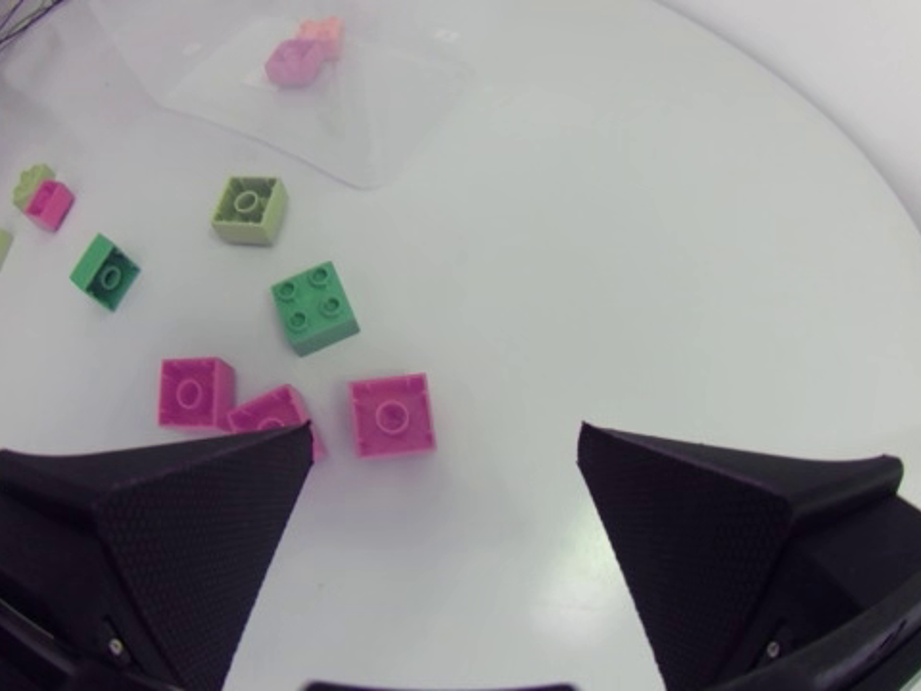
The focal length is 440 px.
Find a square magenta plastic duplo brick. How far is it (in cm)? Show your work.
Pixel: (394, 423)
Edge pixels: (354, 420), (431, 411)
Size in the image = sqrt((431 - 354)**2 + (420 - 411)**2) = 78 px
Actual size ~ 3.1 cm
Distance from the camera = focal length * actual size / size in the image = 440 * 3.1 / 78 = 17.5 cm
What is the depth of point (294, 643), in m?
0.15
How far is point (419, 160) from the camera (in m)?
0.24
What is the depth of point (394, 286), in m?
0.21
